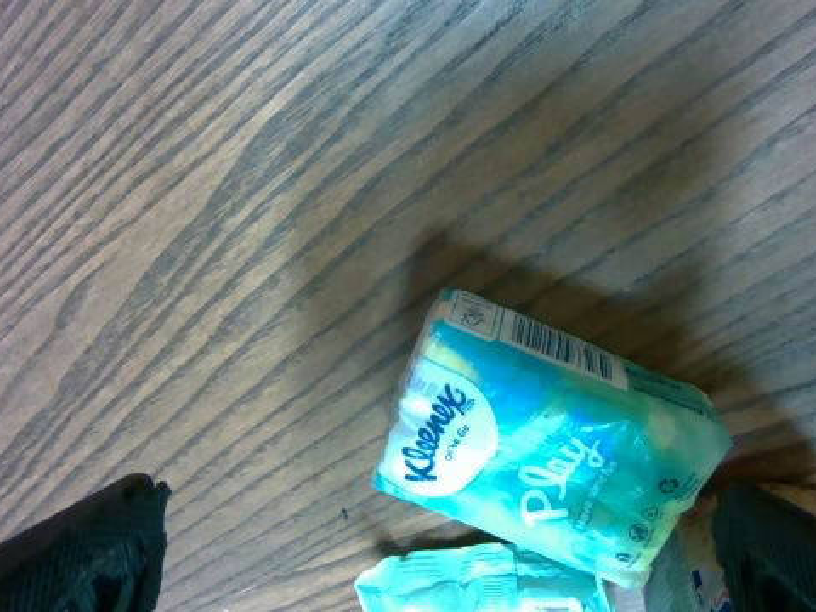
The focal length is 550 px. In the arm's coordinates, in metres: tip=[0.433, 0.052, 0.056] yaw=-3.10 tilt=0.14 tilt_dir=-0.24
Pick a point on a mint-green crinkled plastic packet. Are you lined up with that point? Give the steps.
Mint-green crinkled plastic packet: pixel (553, 444)
Going straight down, the gripper lands at: (472, 399)
Gap right in the picture ≈ 0.019 m
Gap up in the picture ≈ -0.010 m
Picture right, in the arm's axes = (cos(yaw), sin(yaw)) = (cos(-3.10), sin(-3.10)) = (-0.999, -0.042)
Picture up, in the arm's axes = (-sin(yaw), cos(yaw)) = (0.042, -0.999)
Move = gap right × picture right + gap up × picture up = 0.019 × (-0.999, -0.042) + (-0.010) × (0.042, -0.999) = (-0.019, 0.009) m
Target = tip + move = (0.433, 0.052) + (-0.019, 0.009) = (0.414, 0.061) m
Length of the move = √((-0.019)² + 0.009²) = 0.021 m
Lined up (within 0.02 m)? 0.021 ≥ 0.02, so no
